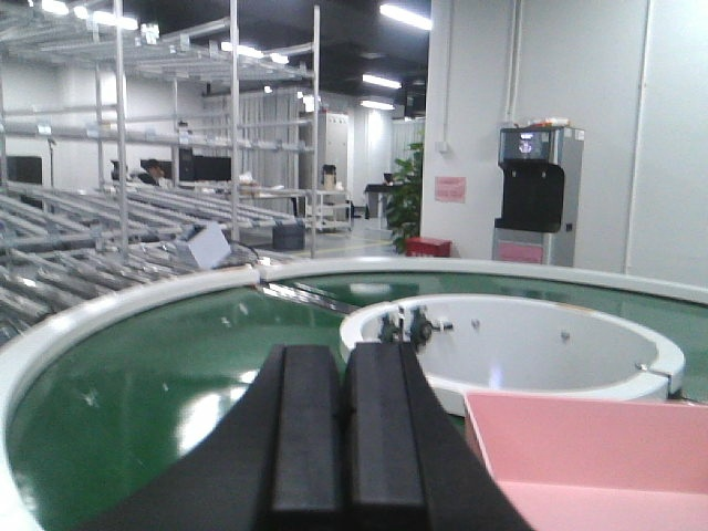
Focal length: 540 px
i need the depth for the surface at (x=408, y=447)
3.4 inches
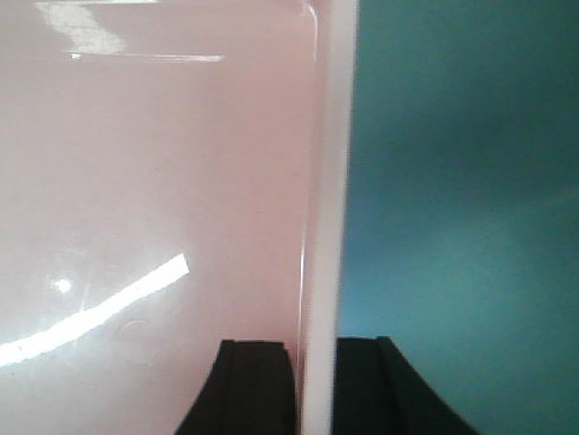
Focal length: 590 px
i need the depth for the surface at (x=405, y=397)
3.5 inches
